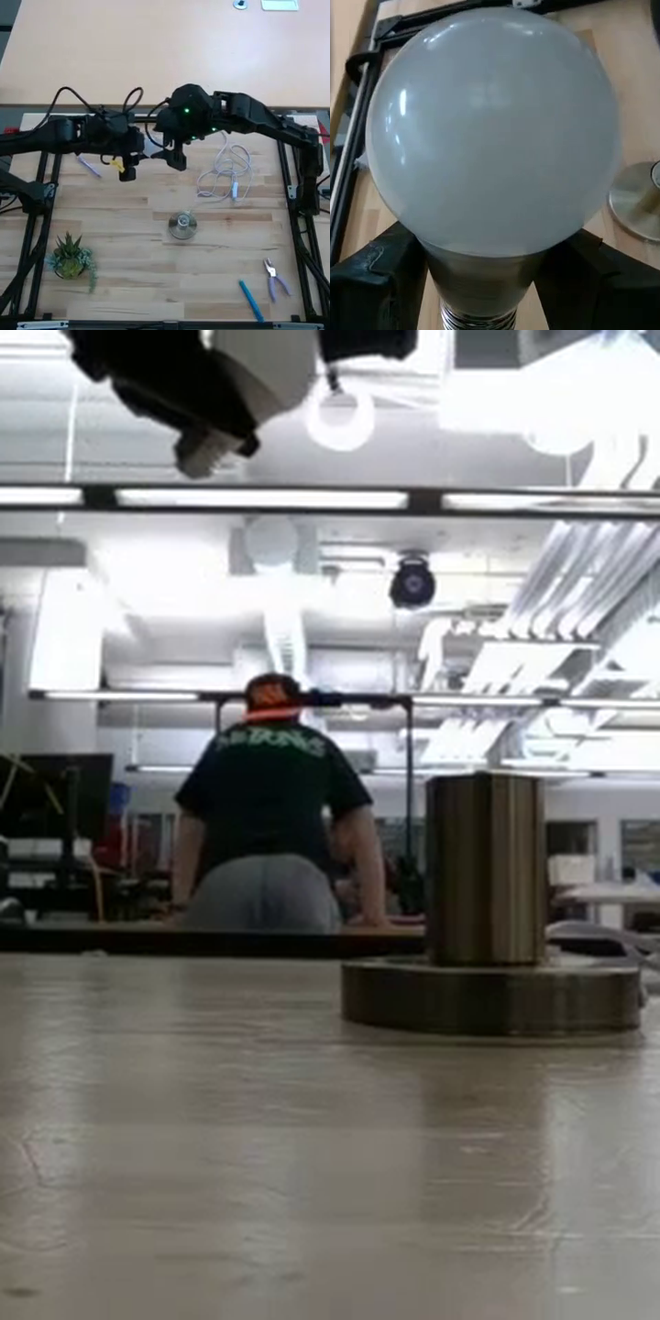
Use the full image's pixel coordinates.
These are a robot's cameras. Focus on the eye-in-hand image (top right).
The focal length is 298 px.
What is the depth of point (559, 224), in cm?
6.2
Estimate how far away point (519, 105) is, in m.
0.06
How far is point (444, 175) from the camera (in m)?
0.06
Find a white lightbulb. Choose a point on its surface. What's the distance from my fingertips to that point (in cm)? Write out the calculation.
Where the fingertips would meet: pixel (481, 219), depth: about 11.0 cm
White lightbulb: pixel (490, 129), depth: about 6.0 cm
Ahead = object depth - fingertip depth = 6.0 - 11.0 = -5.0 cm
Right of the fingertips: about -0.3 cm
Down from the fingertips: about -2.7 cm
Distance = sqrt(ahead^2 + right^2 + down^2) = sqrt((-5.0)^2 + (-0.3)^2 + (-2.7)^2) = 5.7 cm
